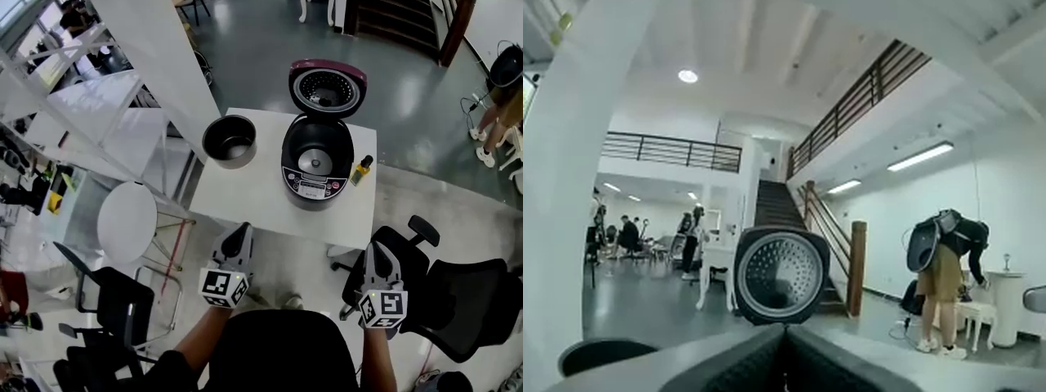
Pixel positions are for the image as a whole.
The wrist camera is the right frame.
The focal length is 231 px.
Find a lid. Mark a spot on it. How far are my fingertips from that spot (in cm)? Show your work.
Where the fingertips would meet: at (795, 320), depth ≈ 11.0 cm
Lid: at (781, 274), depth ≈ 61.0 cm
Ahead = object depth − fingertip depth = 61.0 − 11.0 = 50.0 cm
Right of the fingertips ≈ -0.3 cm
Down from the fingertips ≈ 10.8 cm
Distance = √(ahead² + right² + down²) = √(50.0² + (-0.3)² + 10.8²) = 51.2 cm
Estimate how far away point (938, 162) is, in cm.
312.1
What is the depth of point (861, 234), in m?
2.987
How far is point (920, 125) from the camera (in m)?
2.495
